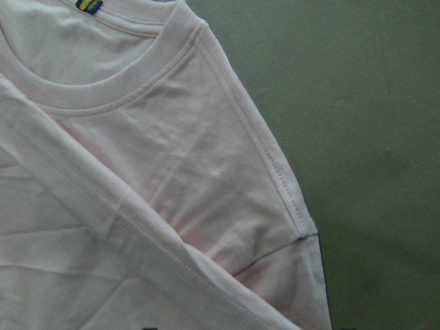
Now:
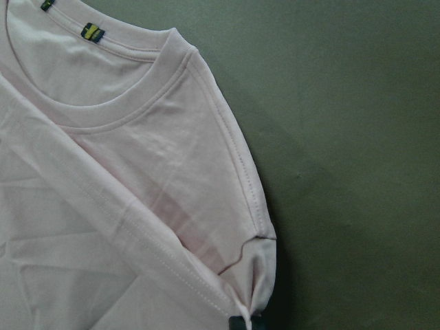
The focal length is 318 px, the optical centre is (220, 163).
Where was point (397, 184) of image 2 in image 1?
out of view
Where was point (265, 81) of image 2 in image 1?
[341, 41]
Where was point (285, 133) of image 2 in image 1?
[369, 101]
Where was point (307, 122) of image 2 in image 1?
[396, 88]
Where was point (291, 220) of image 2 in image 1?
[383, 204]
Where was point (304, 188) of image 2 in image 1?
[397, 166]
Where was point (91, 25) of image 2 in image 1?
out of view
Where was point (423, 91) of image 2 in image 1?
out of view
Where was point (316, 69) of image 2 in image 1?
[403, 26]
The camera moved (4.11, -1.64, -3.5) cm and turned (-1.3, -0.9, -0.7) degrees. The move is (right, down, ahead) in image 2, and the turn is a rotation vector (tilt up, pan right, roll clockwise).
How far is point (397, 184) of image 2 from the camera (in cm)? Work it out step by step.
Same point in image 1: out of view, so can't triangulate
Depth ≈ 18.6 cm
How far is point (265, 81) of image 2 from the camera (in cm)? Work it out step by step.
Same point in image 1: (341, 41)
Lens distortion: small
Without the rotation = (341, 41) rotated by (1.3, 0.9, 0.7) degrees = (349, 33)
Parallax in x = 349 - 265 = 84 px
Pixels from centre = 349 - 220 = 129 px
Depth = (focal length * move right - pixels from centre * move ahead) / parallax = (318 * 4.11 - 129 * (-3.5)) / 84 = (1306.98 - (-451.5)) / 84 = 1758.48 / 84 = 20.9 cm
